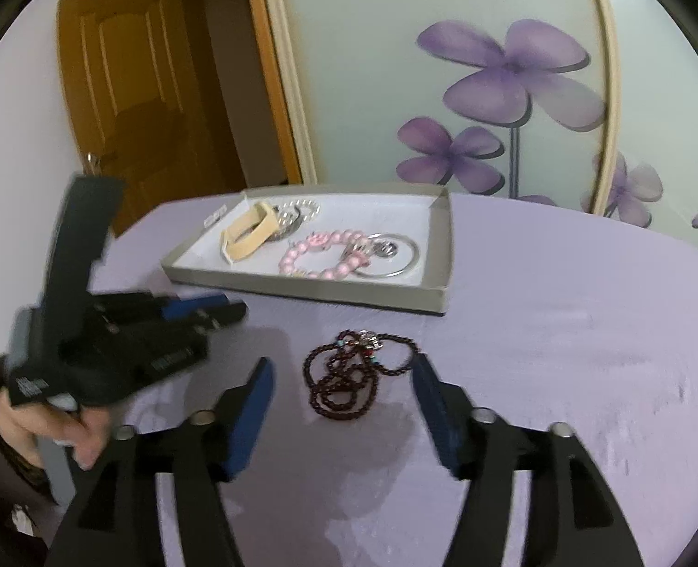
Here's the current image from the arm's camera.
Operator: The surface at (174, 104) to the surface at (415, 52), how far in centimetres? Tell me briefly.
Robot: It comes to 136.8 cm.
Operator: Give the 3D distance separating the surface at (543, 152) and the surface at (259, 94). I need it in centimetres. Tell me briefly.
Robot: My estimate is 226.5 cm.
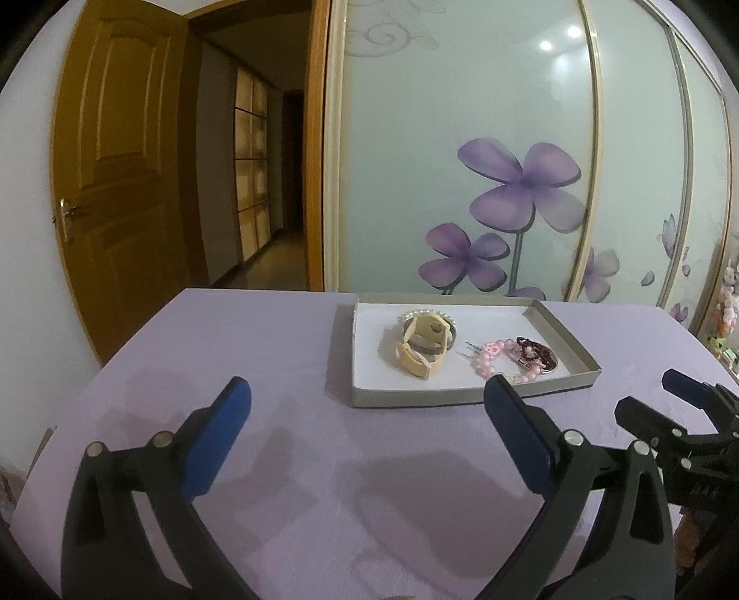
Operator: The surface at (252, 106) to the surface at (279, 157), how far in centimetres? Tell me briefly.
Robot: It comes to 85.5 cm.
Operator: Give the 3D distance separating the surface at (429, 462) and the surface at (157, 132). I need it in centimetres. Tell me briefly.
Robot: My estimate is 165.1 cm.
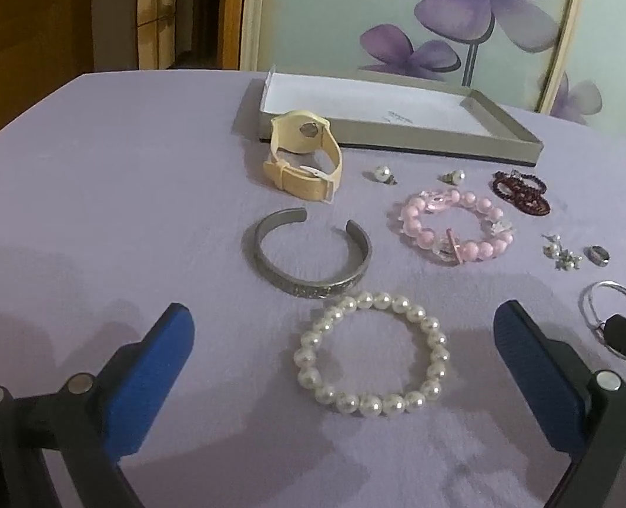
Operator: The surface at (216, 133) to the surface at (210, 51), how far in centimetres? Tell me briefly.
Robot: It comes to 371.7 cm.
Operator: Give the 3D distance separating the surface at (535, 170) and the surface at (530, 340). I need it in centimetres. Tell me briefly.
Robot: My estimate is 32.5 cm.
